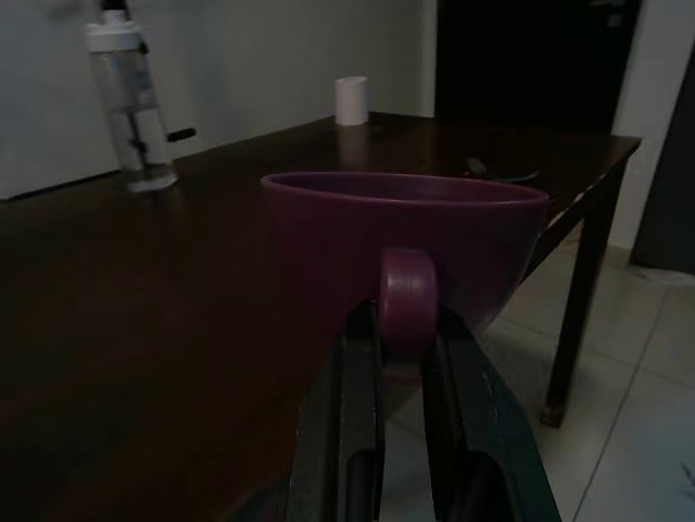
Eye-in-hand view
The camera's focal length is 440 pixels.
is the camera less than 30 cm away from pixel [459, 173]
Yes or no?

no

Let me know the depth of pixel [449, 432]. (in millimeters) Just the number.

72

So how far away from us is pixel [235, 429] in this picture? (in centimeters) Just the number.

24.2

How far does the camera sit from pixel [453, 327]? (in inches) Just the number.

3.6

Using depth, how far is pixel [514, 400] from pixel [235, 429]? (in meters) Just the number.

0.202

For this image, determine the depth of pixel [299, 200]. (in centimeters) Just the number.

11.3

